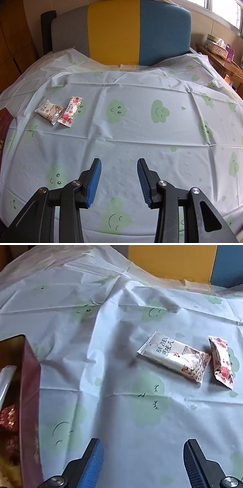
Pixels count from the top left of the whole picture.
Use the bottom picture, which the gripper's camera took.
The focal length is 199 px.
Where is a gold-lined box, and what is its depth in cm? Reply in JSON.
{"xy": [32, 391], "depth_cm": 19.7}
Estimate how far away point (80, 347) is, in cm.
25.9
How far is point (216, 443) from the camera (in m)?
0.20
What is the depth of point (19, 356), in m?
0.23
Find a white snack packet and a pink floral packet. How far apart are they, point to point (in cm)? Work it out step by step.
White snack packet: pixel (174, 357), depth ≈ 24.5 cm
Pink floral packet: pixel (221, 362), depth ≈ 24.6 cm
Offset across the image ≈ 6.4 cm
Depth offset = 24.6 − 24.5 = 0.1 cm
Straight-line distance = √(offset across the image² + depth offset²) = √(6.4² + 0.1²) = 6.4 cm
